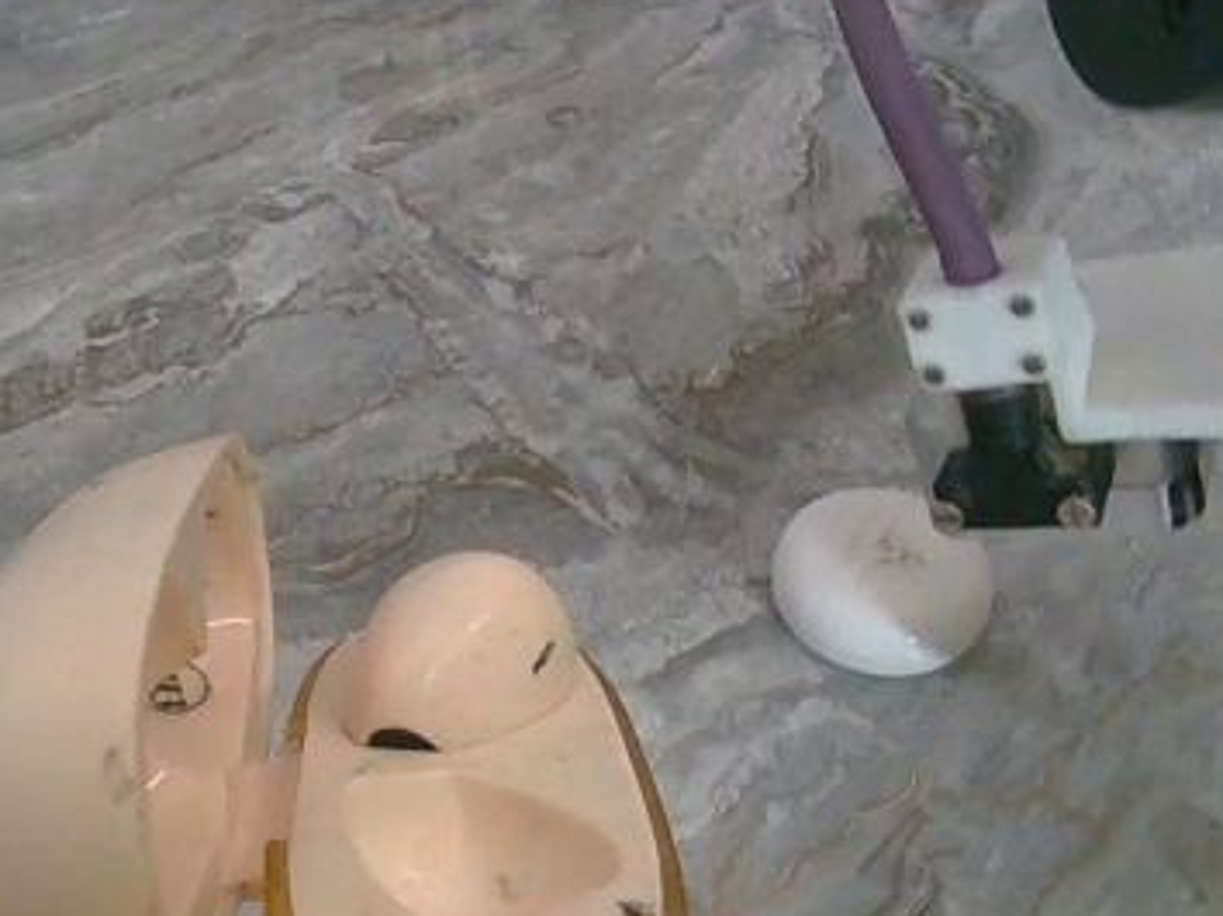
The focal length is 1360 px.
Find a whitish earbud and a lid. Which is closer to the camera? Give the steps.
Whitish earbud: pixel (471, 655), depth ≈ 8.6 cm
Lid: pixel (95, 741), depth ≈ 5.9 cm
Depths: 5.9 < 8.6
Closer: lid
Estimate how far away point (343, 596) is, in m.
0.335
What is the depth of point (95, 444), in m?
0.379
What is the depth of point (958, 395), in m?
0.195
